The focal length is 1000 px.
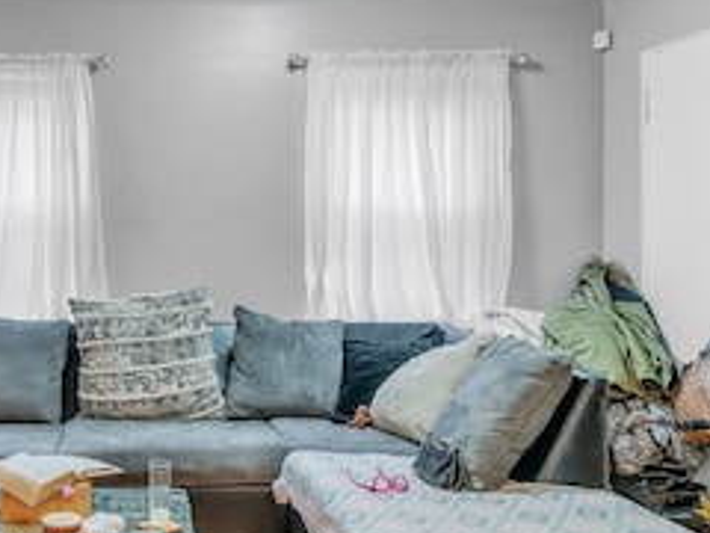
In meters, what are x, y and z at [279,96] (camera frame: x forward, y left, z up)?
(4.86, 0.37, 0.82)

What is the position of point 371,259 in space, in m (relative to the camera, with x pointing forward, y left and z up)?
(4.90, -0.05, 0.04)

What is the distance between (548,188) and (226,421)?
78.1 inches

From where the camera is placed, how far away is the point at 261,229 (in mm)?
4876

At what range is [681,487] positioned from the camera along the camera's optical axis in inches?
160

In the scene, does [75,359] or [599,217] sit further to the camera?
[599,217]

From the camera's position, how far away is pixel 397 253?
4924mm

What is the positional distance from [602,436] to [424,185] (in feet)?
5.82

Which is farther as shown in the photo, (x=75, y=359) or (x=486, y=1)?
(x=486, y=1)

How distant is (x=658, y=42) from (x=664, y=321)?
3.92 feet

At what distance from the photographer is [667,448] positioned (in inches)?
158

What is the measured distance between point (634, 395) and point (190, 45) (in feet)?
8.02

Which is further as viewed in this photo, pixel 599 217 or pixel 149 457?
pixel 599 217

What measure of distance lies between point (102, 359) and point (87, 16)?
168cm

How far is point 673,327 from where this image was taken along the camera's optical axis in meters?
4.58

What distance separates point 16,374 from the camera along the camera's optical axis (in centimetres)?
406

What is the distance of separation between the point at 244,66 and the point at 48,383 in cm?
179

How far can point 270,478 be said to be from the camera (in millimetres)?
3904

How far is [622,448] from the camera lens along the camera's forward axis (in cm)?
401

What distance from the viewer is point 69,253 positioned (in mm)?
4571

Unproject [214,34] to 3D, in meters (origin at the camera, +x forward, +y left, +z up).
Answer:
(4.77, 0.68, 1.12)
